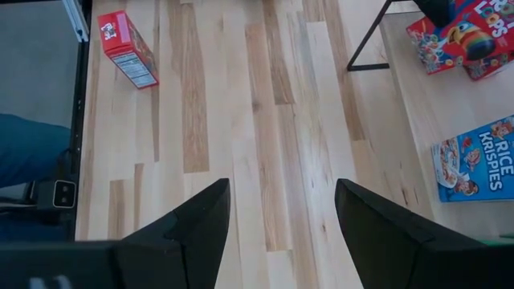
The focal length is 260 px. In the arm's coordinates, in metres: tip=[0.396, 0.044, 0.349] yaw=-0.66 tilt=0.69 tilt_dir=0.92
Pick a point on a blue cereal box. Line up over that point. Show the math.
Blue cereal box: pixel (474, 164)
Where the gripper would land: (267, 224)
Offset right in the image ≈ 0.208 m
Offset up in the image ≈ 0.051 m
Image right, in the arm's axes = (cos(yaw), sin(yaw)) = (cos(-0.66), sin(-0.66)) = (0.790, -0.613)
Image up, in the arm's axes = (-sin(yaw), cos(yaw)) = (0.613, 0.790)
Move = offset right × image right + offset up × image up = 0.208 × (0.790, -0.613) + 0.051 × (0.613, 0.790) = (0.196, -0.087) m
Target = tip + move = (0.396, 0.044) + (0.196, -0.087) = (0.592, -0.043) m
Length of the move = √(0.196² + (-0.087)²) = 0.214 m
Lined up already (within 0.02 m)? 0.214 ≥ 0.02, so no
